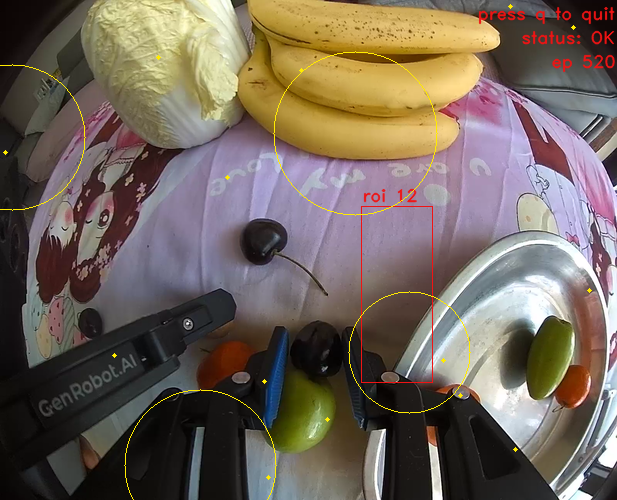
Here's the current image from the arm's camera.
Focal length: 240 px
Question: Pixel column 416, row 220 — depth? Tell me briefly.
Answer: About 13.4 centimetres.

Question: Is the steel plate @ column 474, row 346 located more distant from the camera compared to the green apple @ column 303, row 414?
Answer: yes

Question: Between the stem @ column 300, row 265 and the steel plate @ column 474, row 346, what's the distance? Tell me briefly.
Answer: Somewhere around 12.1 centimetres.

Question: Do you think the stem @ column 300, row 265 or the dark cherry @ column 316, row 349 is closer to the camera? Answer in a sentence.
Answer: The dark cherry is the nearer one.

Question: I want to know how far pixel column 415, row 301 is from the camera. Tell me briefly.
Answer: 12.5 centimetres from the camera.

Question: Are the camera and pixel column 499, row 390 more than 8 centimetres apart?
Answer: yes

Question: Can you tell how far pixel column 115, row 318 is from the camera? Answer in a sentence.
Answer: I'd estimate 14.7 centimetres.

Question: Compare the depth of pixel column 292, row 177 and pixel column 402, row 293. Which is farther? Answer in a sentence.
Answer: Pixel column 292, row 177 is deeper.

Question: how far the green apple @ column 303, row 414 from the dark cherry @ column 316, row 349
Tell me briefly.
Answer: Best guess: 3.3 centimetres.

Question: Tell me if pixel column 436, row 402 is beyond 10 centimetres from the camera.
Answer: no

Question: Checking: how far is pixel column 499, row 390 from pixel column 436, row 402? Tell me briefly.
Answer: Around 9.8 centimetres.

